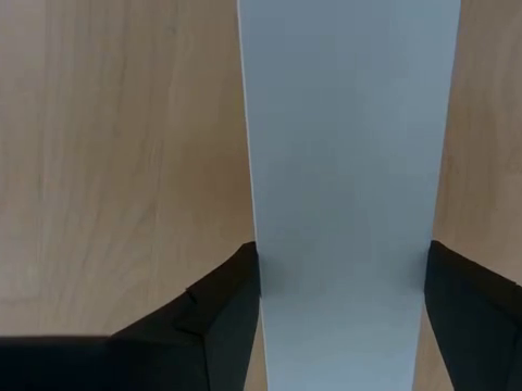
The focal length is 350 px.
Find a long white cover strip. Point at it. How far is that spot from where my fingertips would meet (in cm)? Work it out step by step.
Where the fingertips would meet: pixel (338, 260), depth ≈ 11.0 cm
Long white cover strip: pixel (347, 59), depth ≈ 8.0 cm
Forward = object depth − fingertip depth = 8.0 − 11.0 = -3.0 cm
Right of the fingertips ≈ -0.1 cm
Down from the fingertips ≈ -5.1 cm
Total distance = √(forward² + right² + down²) = √((-3.0)² + (-0.1)² + (-5.1)²) = 5.9 cm
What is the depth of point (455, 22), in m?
0.078
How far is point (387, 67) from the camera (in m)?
0.081
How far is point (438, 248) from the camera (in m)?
0.098
